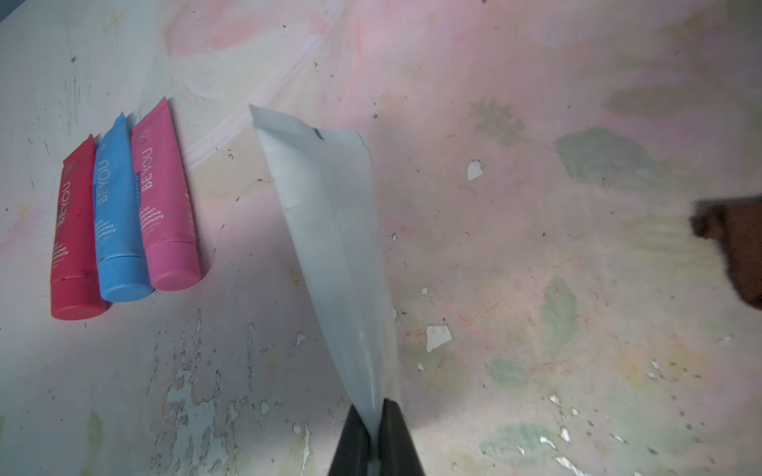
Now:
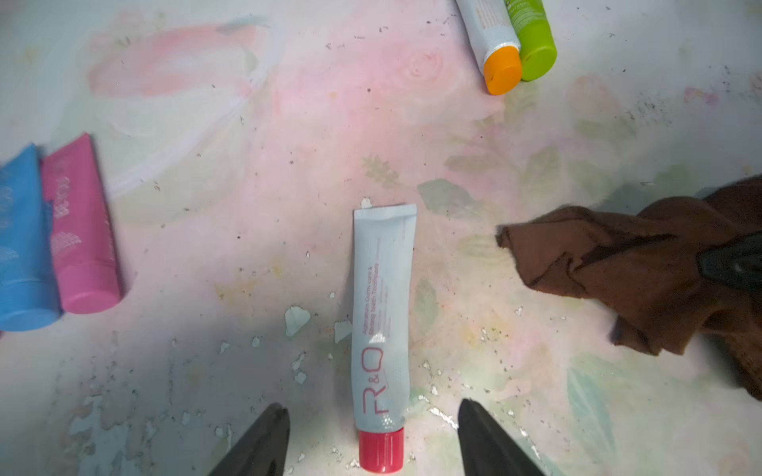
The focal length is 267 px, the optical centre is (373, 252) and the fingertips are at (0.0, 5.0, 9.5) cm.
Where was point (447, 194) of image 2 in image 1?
[604, 153]
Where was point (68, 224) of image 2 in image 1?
[152, 198]
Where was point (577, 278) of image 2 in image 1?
out of view
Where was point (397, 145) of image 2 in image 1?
[524, 80]
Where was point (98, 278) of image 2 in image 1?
[179, 256]
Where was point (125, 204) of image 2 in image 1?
[202, 175]
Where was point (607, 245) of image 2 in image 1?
out of view
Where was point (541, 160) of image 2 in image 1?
out of view
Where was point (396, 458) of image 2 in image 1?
out of view
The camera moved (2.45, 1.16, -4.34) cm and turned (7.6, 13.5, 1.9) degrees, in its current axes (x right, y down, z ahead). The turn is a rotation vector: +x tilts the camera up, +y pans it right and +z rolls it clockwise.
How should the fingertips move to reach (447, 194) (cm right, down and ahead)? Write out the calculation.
Match in image 1: (604, 153)
Lens distortion: small
Without the rotation = (604, 153) rotated by (-7.6, -13.5, -1.9) degrees = (503, 198)
Parallax in x = 503 - 447 = 56 px
Pixels from centre = 503 - 373 = 130 px
Depth = (focal length × move right - pixels from centre × move ahead) / parallax = (267 × 2.45 - 130 × (-4.34)) / 56 = (654.15 - (-564.2)) / 56 = 1218.35 / 56 = 21.8 cm
Right of the camera ≈ 6.0 cm
Down from the camera ≈ -4.4 cm
Offset = (right, down, depth) - fingertips = (6.0, -4.4, 21.8) - (0.0, 5.0, 9.5) = (6.0, -9.4, 12.3) cm
Is that point where the fingertips would close? no
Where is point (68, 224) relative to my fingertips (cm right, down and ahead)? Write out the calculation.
Match in image 1: (152, 198)
Lens distortion: small
Without the rotation = (152, 198) rotated by (-7.6, -13.5, -1.9) degrees = (22, 235)
Parallax in x = 22 - 68 = -46 px
Pixels from centre = 22 - 373 = -351 px
Depth = (focal length × move right - pixels from centre × move ahead) / parallax = (267 × 2.45 - (-351) × (-4.34)) / (-46) = (654.15 - 1523.34) / (-46) = -869.19 / (-46) = 18.9 cm
Right of the camera = (x - centre x) × depth / focal length = (68 - 373) × 18.9 / 267 = -21.6 cm
Down from the camera = (y - centre y) × depth / focal length = (224 - 252) × 18.9 / 267 = -2.0 cm
Offset = (right, down, depth) - fingertips = (-21.6, -2.0, 18.9) - (0.0, 5.0, 9.5) = (-21.6, -7.0, 9.4) cm
Is that point where the fingertips would close? no
